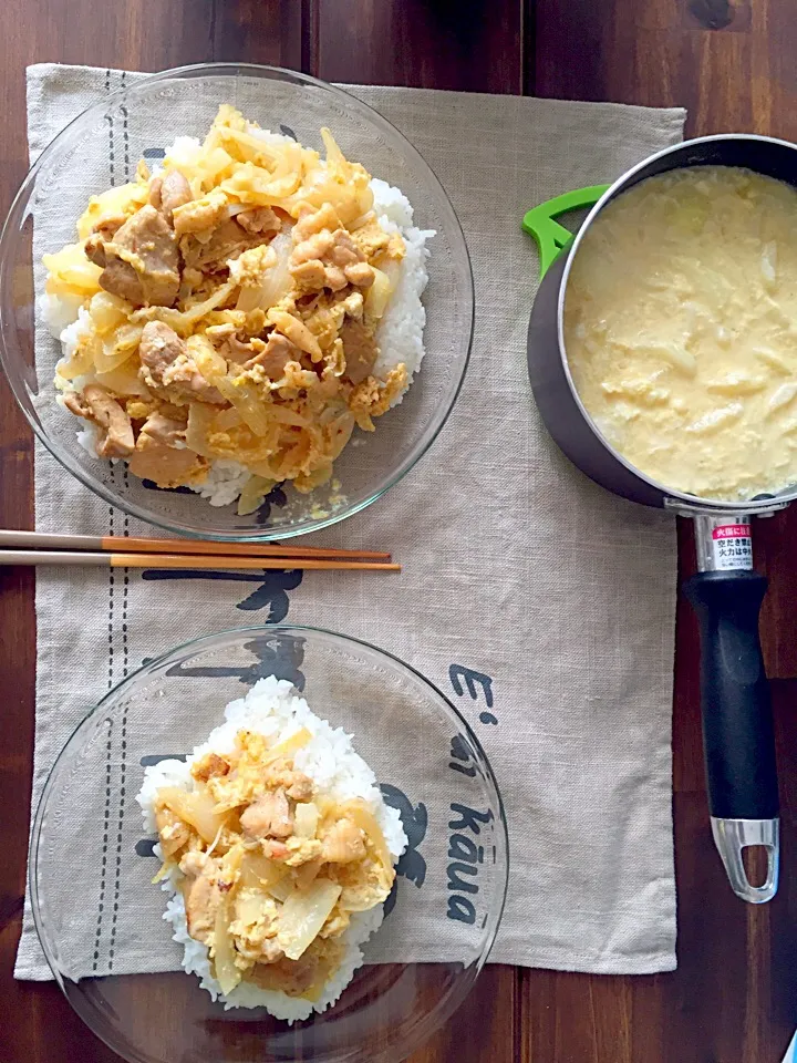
Estimate how far from the lens the cooked chicken piece seen at (x=146, y=256) is. Measure in centimeters. No need to be exact. Answer: About 69 centimeters.
Is the breadth of the bowl rim seen at (x=240, y=636) smaller than 10 centimeters? Answer yes or no. Answer: No.
Can you estimate how wide the beige linen placemat actually is? Measure in centimeters. No need to be exact. Answer: About 34 centimeters.
the sliced onion seen at (x=306, y=916), width
Measure in centimeters. No need to be exact. Answer: About 2 centimeters.
Tell me the distance from the viewpoint to the bowl rim seen at (x=240, y=636). Measure in centimeters. No need to be exact. Answer: About 77 centimeters.
Would the cooked chicken piece seen at (x=146, y=256) make it through a 5 centimeters-wide passage? Answer yes or no. Answer: Yes.
Compute the real length of the sliced onion seen at (x=306, y=916). Measure in centimeters. No need to be exact. Answer: About 4 centimeters.
The sliced onion seen at (x=306, y=916) is how far from the camera? Measure in centimeters. No need to be exact. Answer: About 71 centimeters.
